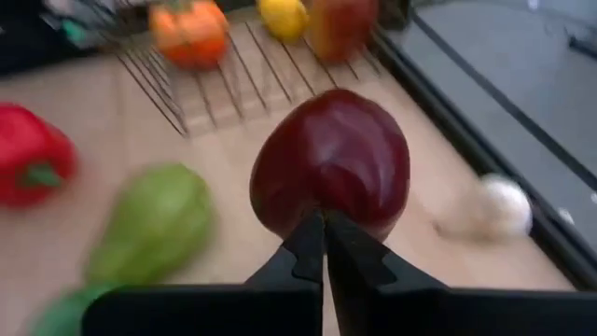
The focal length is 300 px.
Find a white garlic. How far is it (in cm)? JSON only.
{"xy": [505, 205], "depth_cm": 22.0}
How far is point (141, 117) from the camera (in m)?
0.32
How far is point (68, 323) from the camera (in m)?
0.15
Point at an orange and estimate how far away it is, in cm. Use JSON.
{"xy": [191, 34], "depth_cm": 31.3}
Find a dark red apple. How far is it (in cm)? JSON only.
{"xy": [332, 163], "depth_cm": 11.6}
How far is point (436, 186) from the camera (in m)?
0.28
